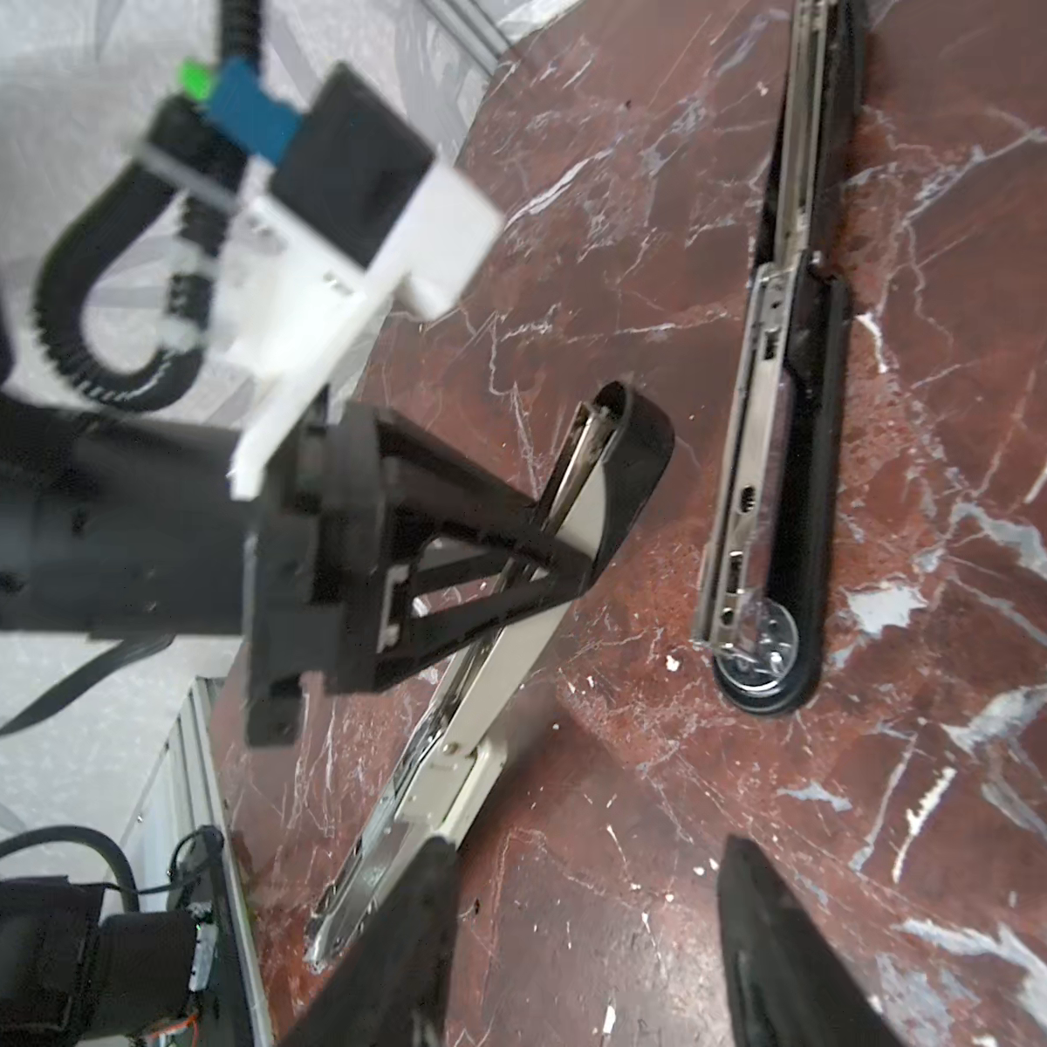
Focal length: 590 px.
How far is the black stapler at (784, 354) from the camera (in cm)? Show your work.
True size ≈ 3.7 cm
Edge pixels: (742, 351), (846, 360)
Size in the image = √((846 − 742)² + (360 − 351)²) = 104 px
Distance from the camera = focal length × true size / size in the image = 590 × 3.7 / 104 = 21.0 cm
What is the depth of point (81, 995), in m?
0.336
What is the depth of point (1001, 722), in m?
0.152
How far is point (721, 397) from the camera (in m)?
0.253
